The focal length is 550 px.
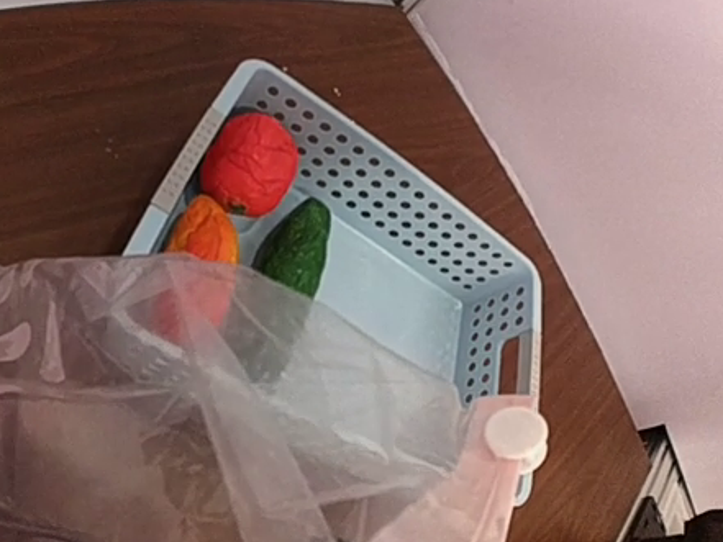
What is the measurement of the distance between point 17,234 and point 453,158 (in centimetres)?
45.6

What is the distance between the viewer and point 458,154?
2.013 ft

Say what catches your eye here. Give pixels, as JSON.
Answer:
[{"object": "round white slider", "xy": [512, 434]}]

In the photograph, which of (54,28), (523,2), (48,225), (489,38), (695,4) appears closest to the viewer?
(48,225)

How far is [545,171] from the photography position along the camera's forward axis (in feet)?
2.24

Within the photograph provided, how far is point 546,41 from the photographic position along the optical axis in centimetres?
62.8

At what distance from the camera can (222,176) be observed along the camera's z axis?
1.112 feet

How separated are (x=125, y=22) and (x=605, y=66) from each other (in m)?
0.53

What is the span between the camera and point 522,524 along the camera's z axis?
1.468 ft

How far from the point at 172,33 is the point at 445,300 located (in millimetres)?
334

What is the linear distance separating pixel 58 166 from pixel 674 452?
31.10 inches

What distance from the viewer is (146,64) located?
393 millimetres

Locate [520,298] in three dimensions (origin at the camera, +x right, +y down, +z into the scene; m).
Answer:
(0.132, 0.023, 0.447)

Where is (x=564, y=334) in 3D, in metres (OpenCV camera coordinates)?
(0.236, 0.073, 0.609)

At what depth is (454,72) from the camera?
0.73m

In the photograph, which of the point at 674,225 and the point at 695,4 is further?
the point at 674,225

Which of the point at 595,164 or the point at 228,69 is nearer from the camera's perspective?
the point at 228,69

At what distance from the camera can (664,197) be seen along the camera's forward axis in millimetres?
589
